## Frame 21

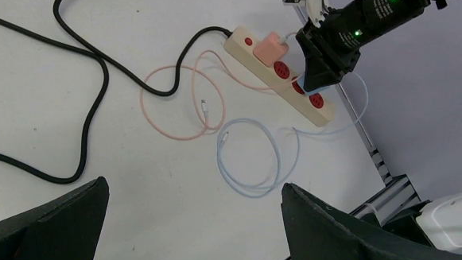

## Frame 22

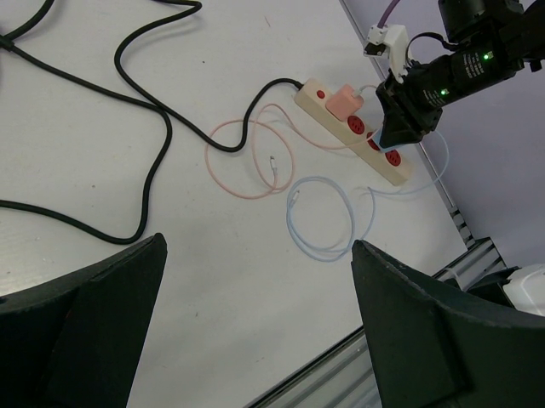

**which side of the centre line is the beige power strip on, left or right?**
Right

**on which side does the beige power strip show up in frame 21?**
Right

